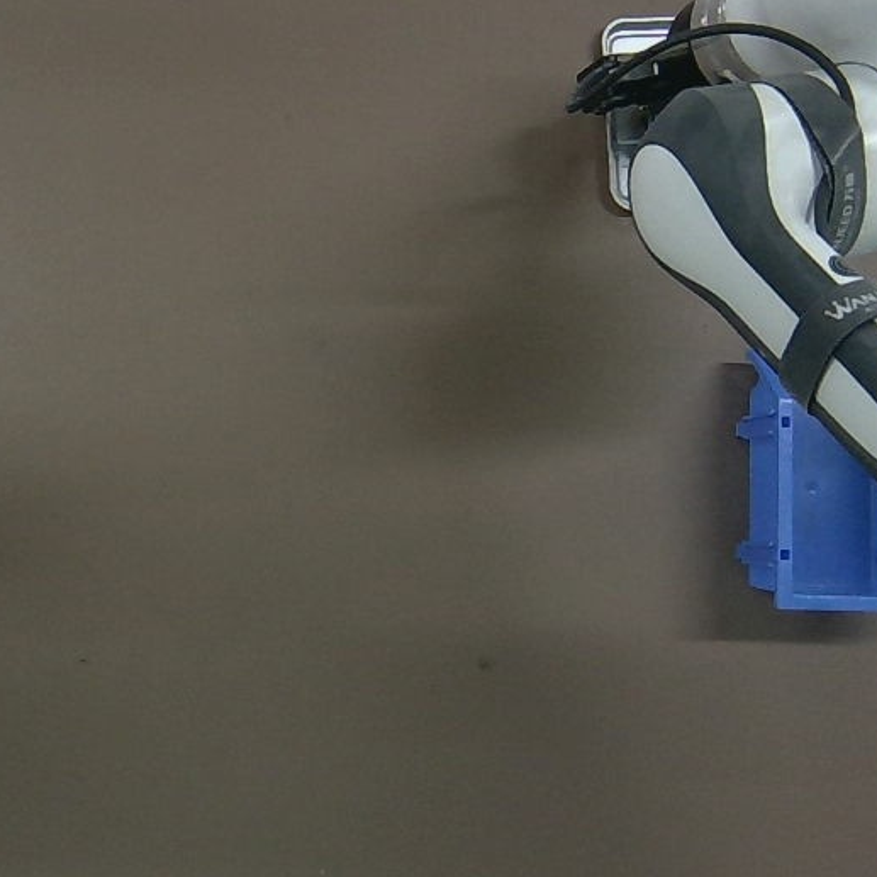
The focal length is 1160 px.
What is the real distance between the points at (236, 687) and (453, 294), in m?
0.328
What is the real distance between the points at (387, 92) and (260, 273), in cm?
17.0
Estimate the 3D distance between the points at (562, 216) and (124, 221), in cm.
32.7
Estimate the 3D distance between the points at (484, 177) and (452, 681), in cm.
37.3
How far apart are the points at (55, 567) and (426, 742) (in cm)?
29.6
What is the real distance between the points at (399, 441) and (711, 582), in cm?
24.8
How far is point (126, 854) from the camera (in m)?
0.821
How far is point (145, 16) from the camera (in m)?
0.882
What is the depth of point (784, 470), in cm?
78.9
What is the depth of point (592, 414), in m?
0.848
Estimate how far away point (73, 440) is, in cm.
84.7
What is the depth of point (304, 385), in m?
0.851
